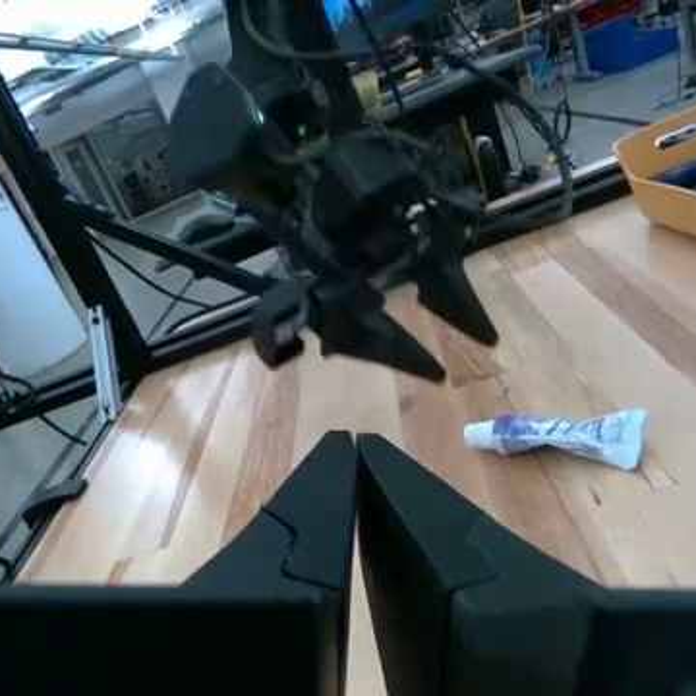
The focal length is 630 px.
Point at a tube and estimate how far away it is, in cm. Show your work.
Pixel: (563, 435)
Edge pixels: (478, 448), (645, 439)
Size in the image = √((645 − 478)² + (448 − 439)²) = 167 px
Real size ≈ 9.2 cm
Depth = focal length × real size ÷ size in the image = 630 × 9.2 ÷ 167 = 34.7 cm
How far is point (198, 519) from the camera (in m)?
0.461
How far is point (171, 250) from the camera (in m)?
0.758
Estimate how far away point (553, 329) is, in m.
0.497
